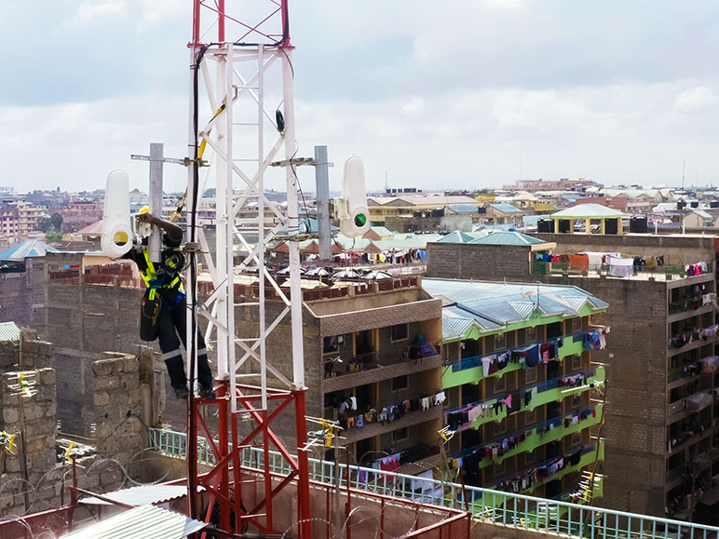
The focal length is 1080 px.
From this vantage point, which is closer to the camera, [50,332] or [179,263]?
[179,263]

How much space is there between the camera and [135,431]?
23209 millimetres

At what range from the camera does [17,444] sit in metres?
21.7

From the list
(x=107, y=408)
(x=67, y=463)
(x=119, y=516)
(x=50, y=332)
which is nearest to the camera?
(x=119, y=516)

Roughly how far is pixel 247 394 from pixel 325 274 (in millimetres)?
28311

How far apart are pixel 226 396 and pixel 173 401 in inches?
1058

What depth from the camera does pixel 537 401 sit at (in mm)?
45995

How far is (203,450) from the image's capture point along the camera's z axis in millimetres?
23196

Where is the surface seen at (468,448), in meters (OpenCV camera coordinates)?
(4.33, 7.08, 42.76)

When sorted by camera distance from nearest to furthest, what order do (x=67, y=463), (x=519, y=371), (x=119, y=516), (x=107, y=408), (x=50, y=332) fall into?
1. (x=119, y=516)
2. (x=67, y=463)
3. (x=107, y=408)
4. (x=519, y=371)
5. (x=50, y=332)

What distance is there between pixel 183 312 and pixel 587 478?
3413 centimetres

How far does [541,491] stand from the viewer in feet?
155

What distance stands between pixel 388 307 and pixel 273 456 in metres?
12.6

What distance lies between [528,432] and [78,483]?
27.0m

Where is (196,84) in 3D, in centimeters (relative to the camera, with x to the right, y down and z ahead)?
(-227, -259, 1504)

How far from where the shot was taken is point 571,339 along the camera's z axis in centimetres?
4744

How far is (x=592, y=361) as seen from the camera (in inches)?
2076

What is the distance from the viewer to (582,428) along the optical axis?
49.5m

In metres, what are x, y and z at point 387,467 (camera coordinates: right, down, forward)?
(1.00, 6.97, 37.91)

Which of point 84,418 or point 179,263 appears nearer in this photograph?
point 179,263

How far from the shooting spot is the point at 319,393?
36542 mm

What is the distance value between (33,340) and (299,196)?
14278 mm

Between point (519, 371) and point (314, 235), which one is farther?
point (519, 371)
